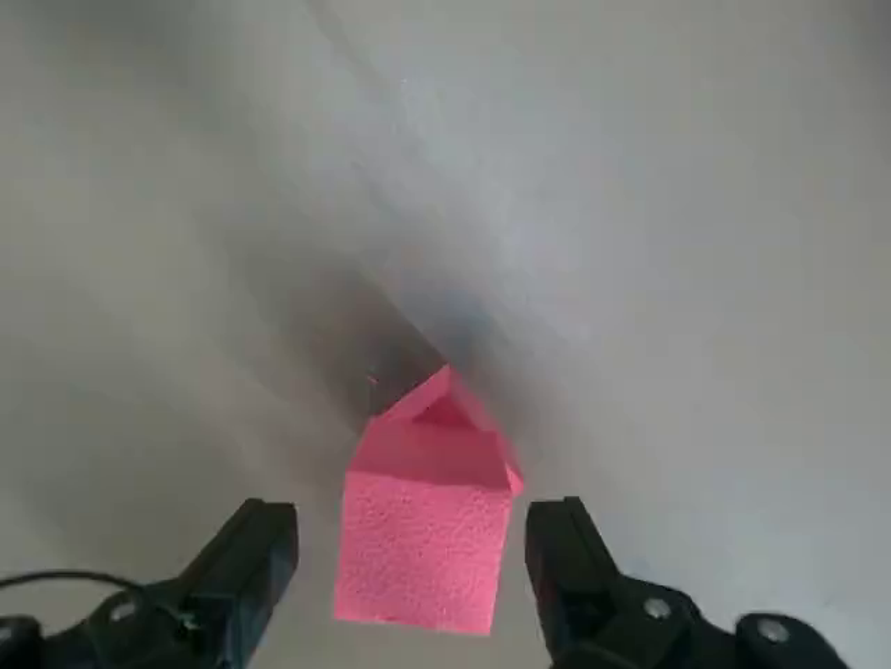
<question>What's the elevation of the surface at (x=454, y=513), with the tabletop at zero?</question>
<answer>12.4 centimeters</answer>
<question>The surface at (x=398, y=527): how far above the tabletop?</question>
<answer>12.3 centimeters</answer>
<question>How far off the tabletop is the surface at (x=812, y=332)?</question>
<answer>0.0 centimeters</answer>
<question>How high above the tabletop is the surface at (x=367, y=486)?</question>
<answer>12.2 centimeters</answer>
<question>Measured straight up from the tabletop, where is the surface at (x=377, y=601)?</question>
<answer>12.4 centimeters</answer>
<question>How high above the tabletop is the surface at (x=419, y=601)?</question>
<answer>12.4 centimeters</answer>
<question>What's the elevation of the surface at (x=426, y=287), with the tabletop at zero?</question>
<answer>0.0 centimeters</answer>
